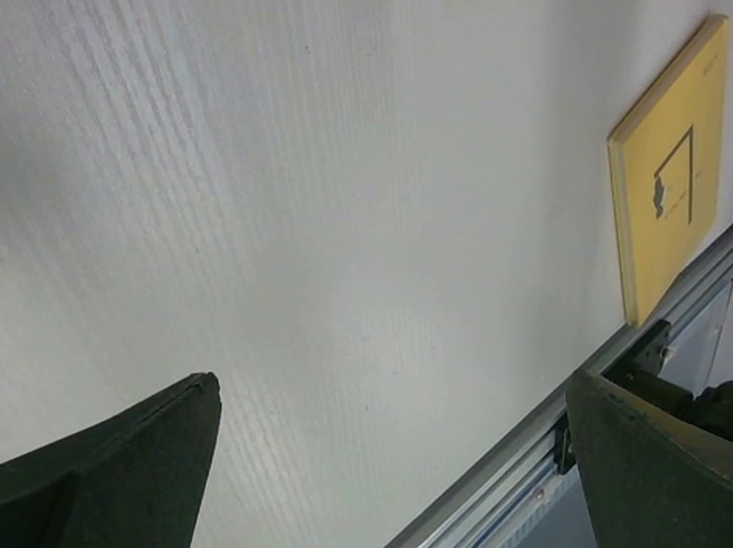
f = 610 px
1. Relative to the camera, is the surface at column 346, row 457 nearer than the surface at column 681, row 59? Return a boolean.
true
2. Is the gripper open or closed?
The gripper is open.
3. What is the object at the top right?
a yellow book
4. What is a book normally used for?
reading
